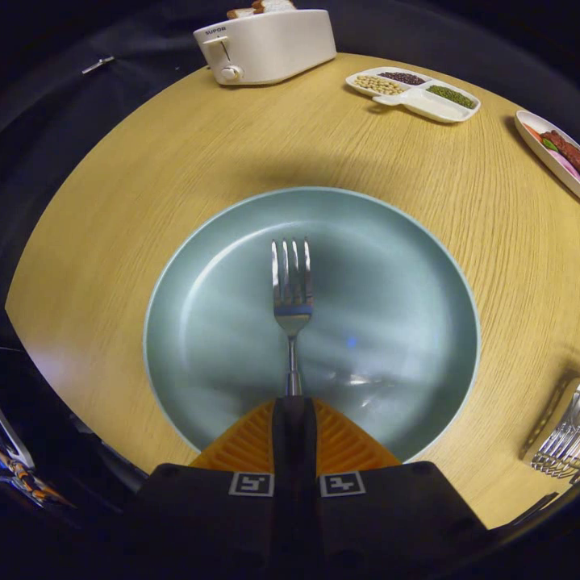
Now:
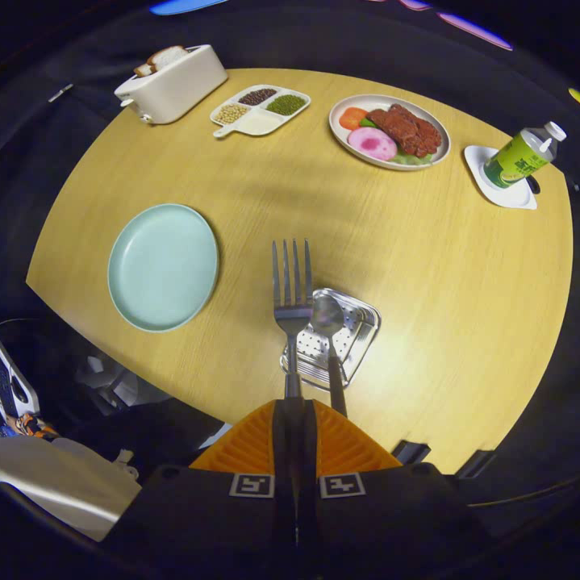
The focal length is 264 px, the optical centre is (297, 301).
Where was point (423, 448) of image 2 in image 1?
out of view
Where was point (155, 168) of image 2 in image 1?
[255, 136]
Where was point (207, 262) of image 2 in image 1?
[432, 337]
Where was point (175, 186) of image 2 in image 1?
[311, 165]
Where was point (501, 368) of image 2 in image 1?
out of view
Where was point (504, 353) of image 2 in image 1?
out of view
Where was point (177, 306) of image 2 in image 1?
hidden
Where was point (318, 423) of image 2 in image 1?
on the gripper
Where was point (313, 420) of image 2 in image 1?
on the gripper
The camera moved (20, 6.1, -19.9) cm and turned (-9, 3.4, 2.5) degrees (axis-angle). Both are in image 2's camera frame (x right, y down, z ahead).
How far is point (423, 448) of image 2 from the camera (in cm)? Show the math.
Same point in image 1: out of view, so can't triangulate
Estimated depth: about 30.6 cm
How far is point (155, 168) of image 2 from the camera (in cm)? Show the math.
Same point in image 1: (255, 136)
Lens distortion: too large to triangulate
Estimated depth: about 38.0 cm
